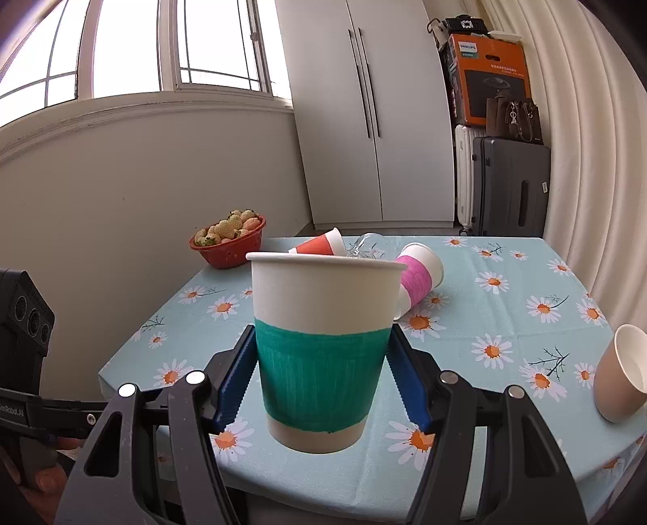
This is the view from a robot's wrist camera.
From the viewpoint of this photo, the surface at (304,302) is 0.083 meters away.
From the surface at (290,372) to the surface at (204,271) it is 0.509 meters.
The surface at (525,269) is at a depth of 0.329 meters.
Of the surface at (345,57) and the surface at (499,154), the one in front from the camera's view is the surface at (499,154).
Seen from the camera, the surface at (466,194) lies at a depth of 1.215 meters.
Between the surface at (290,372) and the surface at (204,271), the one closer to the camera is the surface at (290,372).
